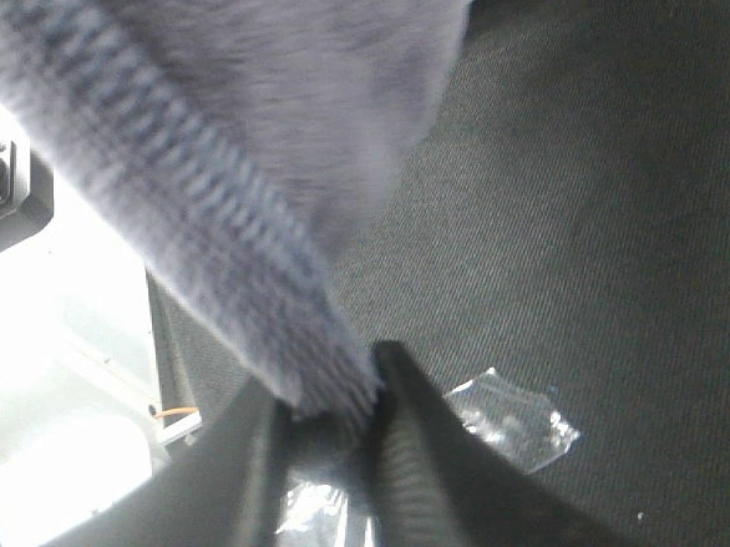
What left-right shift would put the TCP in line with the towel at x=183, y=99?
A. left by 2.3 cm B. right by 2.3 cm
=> A
